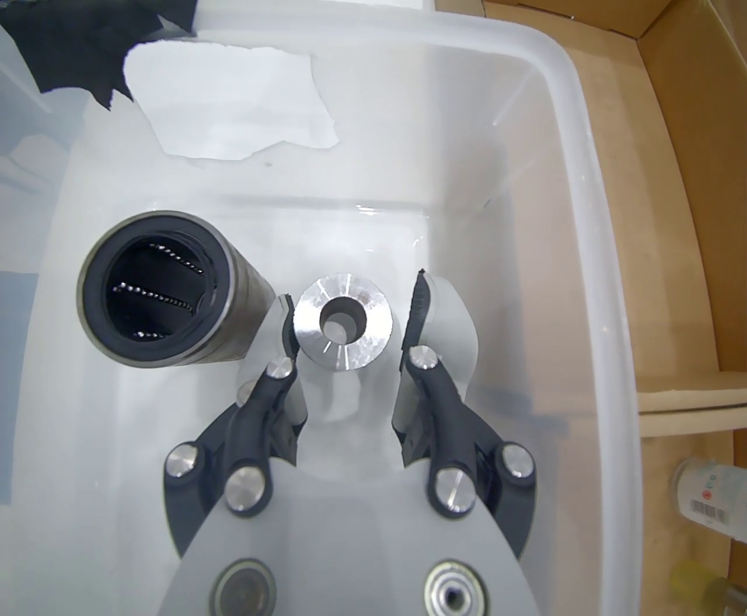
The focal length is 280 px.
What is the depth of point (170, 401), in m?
0.146
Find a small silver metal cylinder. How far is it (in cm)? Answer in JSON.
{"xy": [335, 304], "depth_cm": 11.2}
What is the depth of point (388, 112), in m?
0.107
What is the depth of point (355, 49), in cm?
8.4
